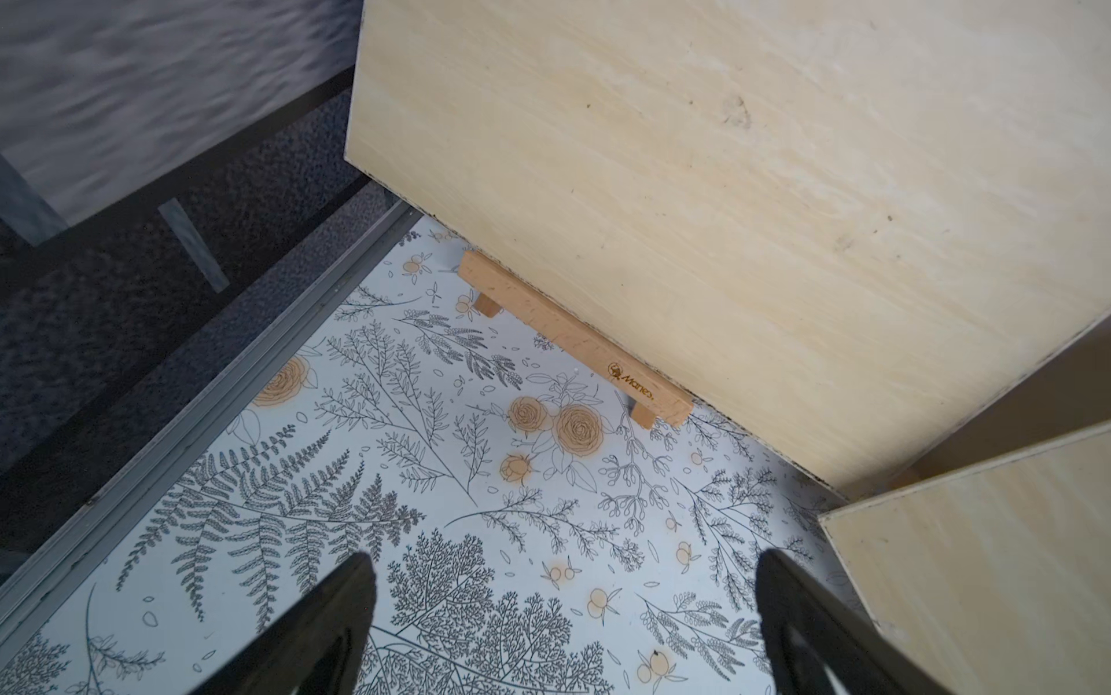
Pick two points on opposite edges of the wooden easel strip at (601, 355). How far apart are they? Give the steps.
Real size ≈ 18.9 cm
Opposite edges: (461, 261), (688, 414)
Apparent size = √((688 - 461)² + (414 - 261)²) = 274 px
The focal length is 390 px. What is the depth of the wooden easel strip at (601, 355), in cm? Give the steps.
Distance from the camera = focal length · real size / apparent size = 390 · 18.9 / 274 = 26.9 cm
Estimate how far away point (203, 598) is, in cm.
20.3
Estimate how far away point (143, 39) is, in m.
0.18
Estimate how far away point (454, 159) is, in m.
0.28
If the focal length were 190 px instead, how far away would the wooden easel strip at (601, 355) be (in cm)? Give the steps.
Distance from the camera = focal length · real size / apparent size = 190 · 18.9 / 274 = 13.1 cm
